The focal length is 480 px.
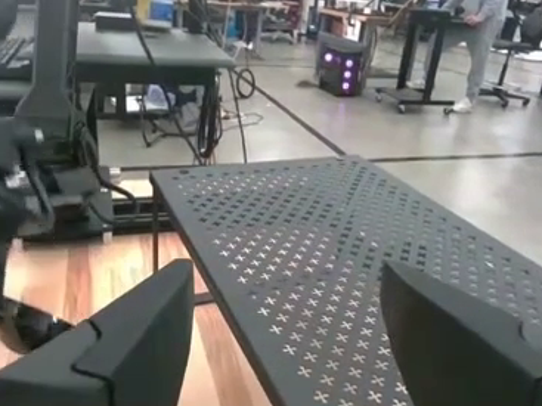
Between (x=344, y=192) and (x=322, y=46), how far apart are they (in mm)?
4965

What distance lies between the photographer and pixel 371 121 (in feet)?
15.128

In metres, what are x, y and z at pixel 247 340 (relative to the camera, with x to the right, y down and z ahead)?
(-0.013, 0.072, 0.256)

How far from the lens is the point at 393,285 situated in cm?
10.1

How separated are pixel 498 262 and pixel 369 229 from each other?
93 mm

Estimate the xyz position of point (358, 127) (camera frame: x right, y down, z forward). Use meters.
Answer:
(0.780, -0.682, 4.411)

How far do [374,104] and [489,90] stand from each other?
1.508m

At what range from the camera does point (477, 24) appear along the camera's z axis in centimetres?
443.9

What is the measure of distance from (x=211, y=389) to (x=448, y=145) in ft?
13.357

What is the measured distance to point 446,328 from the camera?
0.080 m

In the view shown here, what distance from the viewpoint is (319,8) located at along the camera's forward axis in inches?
199.16

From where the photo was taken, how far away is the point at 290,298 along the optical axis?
0.291 m

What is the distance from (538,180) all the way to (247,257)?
3.908 m

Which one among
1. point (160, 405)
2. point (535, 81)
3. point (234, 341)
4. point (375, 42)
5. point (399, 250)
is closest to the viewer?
point (160, 405)

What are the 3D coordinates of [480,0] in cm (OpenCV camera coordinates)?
(182.1, -176.5, 426.8)

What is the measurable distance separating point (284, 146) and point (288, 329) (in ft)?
11.206

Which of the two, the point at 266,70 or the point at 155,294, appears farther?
the point at 266,70

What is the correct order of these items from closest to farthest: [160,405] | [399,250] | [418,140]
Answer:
[160,405] < [399,250] < [418,140]

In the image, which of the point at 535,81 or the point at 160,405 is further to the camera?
the point at 535,81

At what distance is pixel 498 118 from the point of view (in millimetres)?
5076

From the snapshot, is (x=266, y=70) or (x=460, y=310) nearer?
(x=460, y=310)

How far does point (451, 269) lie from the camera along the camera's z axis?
1.118ft

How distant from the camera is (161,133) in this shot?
3475 millimetres
